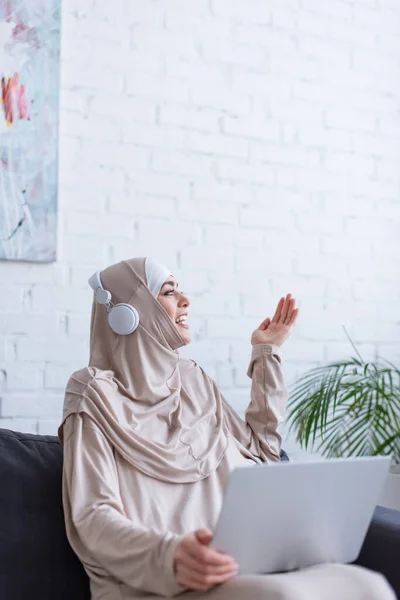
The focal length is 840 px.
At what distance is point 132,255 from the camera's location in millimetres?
2672

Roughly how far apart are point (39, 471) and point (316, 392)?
3.42ft

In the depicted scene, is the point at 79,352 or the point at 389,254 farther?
the point at 389,254

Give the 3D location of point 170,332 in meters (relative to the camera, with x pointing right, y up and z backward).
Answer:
(-0.07, -0.08, -2.07)

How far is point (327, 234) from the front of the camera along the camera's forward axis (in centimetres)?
302

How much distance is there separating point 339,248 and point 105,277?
1195mm

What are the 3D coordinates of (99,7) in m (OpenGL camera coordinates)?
(-0.32, 0.92, -2.64)

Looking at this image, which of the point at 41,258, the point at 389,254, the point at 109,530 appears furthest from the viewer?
the point at 389,254

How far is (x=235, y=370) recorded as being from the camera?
2818 millimetres

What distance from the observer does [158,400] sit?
2045 mm

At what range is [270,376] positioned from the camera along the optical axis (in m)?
2.28

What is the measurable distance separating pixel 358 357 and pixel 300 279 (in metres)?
0.37

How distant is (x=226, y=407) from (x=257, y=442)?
125 millimetres

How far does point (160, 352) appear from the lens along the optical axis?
2.07 metres

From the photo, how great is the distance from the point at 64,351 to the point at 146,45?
3.35 feet

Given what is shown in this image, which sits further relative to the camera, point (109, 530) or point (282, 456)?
point (282, 456)

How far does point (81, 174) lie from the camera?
2.61 metres

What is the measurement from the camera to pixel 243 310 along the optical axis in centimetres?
285

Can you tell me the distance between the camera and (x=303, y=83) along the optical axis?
2.99 m

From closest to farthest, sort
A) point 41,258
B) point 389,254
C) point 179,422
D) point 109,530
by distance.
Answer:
point 109,530 → point 179,422 → point 41,258 → point 389,254

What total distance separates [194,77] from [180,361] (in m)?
1.05

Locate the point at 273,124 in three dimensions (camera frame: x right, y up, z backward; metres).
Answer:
(0.26, 0.61, -2.93)
